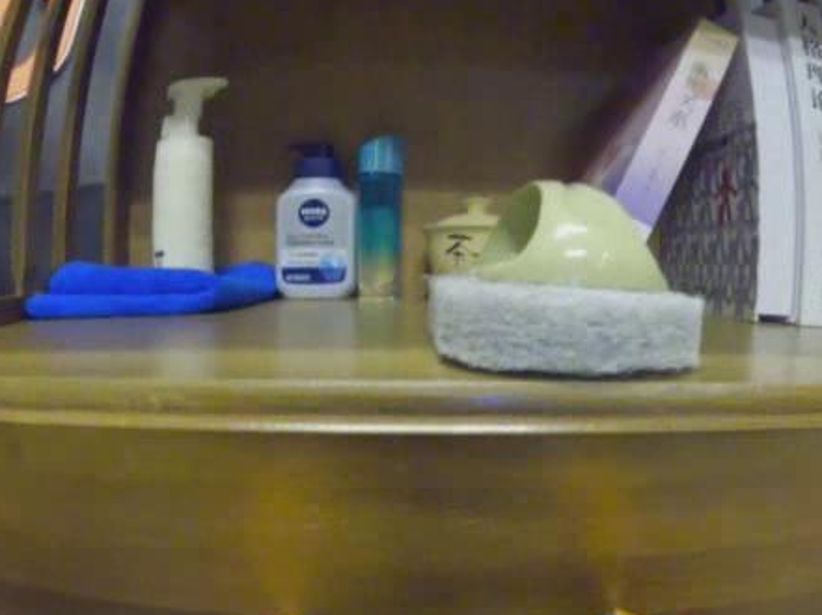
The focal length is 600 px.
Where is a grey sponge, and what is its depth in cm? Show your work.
Pixel: (507, 325)
Endpoints: (432, 319), (699, 341)
Size in the image = √((699 - 432)² + (341 - 319)²) = 268 px
True size ≈ 7.1 cm
Depth = focal length × true size / size in the image = 600 × 7.1 / 268 = 15.9 cm
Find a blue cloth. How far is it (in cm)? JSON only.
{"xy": [94, 293], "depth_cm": 32.5}
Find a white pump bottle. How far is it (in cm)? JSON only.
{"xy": [185, 153], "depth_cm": 36.9}
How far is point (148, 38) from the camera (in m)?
0.397
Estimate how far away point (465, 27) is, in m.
0.424
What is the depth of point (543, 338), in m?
0.146
